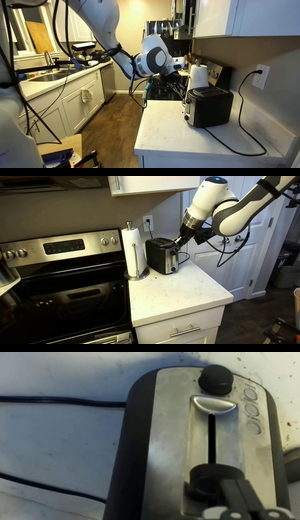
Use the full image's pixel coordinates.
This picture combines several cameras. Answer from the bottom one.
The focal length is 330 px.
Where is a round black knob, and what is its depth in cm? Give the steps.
Pixel: (216, 380)
Edge pixels: (200, 376), (232, 384)
Size in the image = √((232 - 200)² + (384 - 376)²) = 33 px
True size ≈ 2.6 cm
Distance = focal length · true size / size in the image = 330 · 2.6 / 33 = 26.0 cm
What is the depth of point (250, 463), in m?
0.23
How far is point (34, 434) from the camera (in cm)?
39.1
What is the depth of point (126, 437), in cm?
25.4
